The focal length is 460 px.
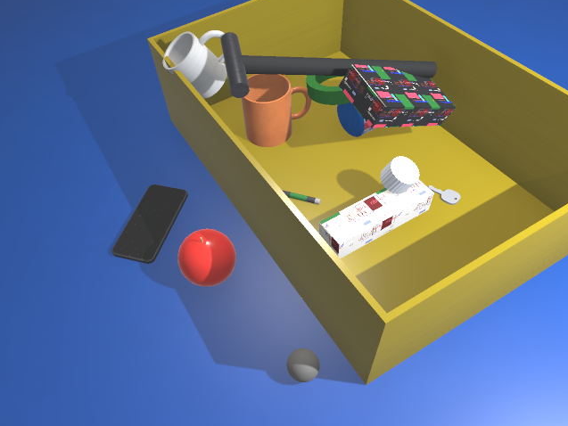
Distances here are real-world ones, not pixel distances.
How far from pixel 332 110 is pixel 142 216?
1.326 ft

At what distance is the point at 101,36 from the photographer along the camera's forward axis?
1094mm

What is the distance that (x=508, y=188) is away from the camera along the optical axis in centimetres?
73.6

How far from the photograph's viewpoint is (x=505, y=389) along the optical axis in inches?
21.41

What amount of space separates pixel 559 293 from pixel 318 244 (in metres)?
0.363

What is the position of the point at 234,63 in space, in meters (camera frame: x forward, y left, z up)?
(0.648, 0.071, 0.209)

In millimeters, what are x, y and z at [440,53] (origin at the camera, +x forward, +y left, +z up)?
(763, -249, 254)

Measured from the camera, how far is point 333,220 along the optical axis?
2.165ft

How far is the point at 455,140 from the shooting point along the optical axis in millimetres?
809

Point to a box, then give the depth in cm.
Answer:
(374, 217), 66.0 cm

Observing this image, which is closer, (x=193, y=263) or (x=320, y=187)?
(x=193, y=263)

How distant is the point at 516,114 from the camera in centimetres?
68.8

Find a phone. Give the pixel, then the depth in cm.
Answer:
[150, 224], 71.0 cm

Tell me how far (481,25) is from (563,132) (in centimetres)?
50.1

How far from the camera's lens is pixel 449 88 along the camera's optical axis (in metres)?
0.777

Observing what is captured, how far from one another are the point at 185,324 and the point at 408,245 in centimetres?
33.8

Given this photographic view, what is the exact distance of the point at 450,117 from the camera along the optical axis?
2.633 feet

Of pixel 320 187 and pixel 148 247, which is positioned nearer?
pixel 148 247

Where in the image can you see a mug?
(273, 115)

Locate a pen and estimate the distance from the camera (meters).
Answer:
(302,197), 0.729 meters
